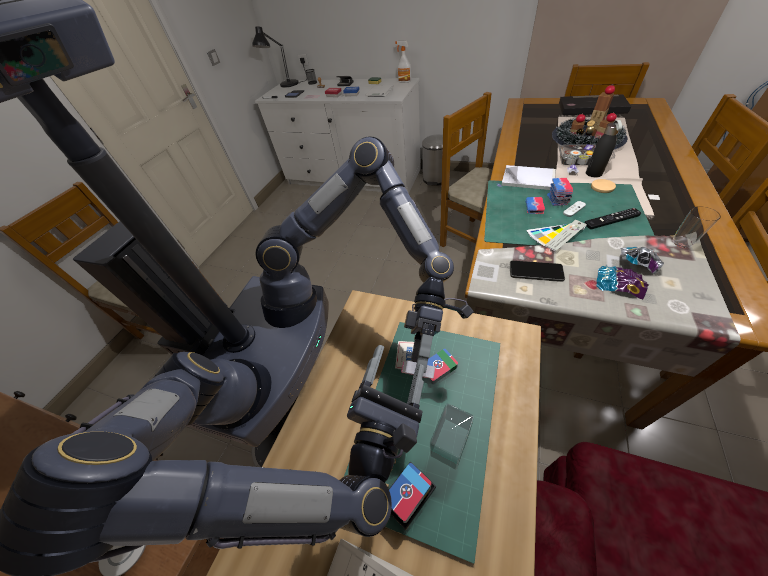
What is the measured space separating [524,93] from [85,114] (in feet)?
9.23

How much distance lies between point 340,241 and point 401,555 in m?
2.19

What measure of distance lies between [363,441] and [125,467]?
0.28 metres

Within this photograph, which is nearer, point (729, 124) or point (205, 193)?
point (729, 124)

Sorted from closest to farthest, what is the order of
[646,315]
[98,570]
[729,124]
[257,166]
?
1. [98,570]
2. [646,315]
3. [729,124]
4. [257,166]

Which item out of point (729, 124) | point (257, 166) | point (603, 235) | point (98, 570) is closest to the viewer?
point (98, 570)

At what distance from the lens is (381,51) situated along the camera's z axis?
255.5 centimetres

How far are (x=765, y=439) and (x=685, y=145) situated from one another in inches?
54.16

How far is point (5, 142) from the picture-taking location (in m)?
1.46

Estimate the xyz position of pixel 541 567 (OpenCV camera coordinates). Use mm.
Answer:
(376, 667, 756)

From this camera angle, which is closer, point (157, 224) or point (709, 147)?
point (157, 224)

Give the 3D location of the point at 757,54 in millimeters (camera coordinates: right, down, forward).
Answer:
(2274, -1421, 1929)

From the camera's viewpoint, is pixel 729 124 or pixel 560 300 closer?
pixel 560 300

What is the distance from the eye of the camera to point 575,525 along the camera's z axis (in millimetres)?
798

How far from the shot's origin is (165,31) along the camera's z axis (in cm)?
201.6

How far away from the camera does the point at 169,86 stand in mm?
2103

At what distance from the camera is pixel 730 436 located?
139.7cm

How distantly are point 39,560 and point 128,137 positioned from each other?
2.39m

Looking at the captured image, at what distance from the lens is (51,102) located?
0.43m

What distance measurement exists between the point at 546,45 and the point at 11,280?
11.151 feet

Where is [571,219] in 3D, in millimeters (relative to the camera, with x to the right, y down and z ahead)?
(756, -276, 1278)

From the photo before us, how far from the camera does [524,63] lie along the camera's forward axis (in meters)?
2.32

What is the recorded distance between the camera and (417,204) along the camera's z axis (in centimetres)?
280.0
